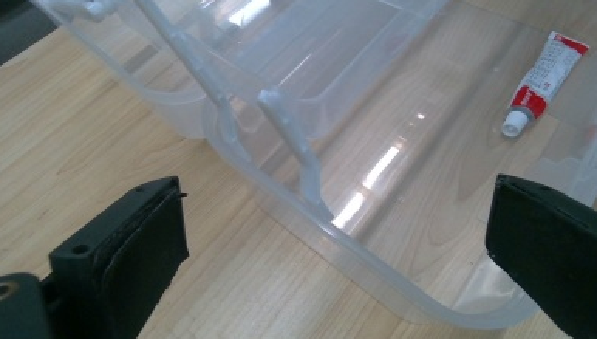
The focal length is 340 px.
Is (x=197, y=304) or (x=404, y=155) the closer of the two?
(x=197, y=304)

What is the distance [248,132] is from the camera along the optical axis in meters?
0.308

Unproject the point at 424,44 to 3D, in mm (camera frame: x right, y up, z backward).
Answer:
(127, 126, -336)

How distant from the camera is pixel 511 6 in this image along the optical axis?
0.348m

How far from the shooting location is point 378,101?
0.308 meters

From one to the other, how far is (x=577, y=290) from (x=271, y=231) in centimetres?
20.7

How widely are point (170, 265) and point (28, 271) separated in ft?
0.851

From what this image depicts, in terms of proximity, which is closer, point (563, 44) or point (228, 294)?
point (228, 294)

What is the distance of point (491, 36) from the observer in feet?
1.088

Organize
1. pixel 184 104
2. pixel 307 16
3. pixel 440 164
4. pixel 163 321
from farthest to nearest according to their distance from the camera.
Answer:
1. pixel 307 16
2. pixel 184 104
3. pixel 440 164
4. pixel 163 321

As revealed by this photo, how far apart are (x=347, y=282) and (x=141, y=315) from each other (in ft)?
0.610

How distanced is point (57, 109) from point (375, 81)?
0.317m

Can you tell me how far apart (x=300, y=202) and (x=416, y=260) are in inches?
3.80

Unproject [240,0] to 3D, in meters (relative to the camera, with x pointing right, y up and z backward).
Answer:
(-0.068, 0.198, -0.393)

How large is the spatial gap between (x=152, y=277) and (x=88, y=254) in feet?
0.070

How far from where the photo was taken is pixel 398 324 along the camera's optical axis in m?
0.222

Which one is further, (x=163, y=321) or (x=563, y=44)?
(x=563, y=44)

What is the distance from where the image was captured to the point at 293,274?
0.797ft

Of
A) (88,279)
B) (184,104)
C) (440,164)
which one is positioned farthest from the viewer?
(184,104)

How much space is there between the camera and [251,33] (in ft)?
1.202

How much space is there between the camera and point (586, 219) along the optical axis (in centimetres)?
6.9

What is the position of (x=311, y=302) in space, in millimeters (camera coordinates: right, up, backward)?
(9, -93, -233)

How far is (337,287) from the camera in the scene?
0.237 meters
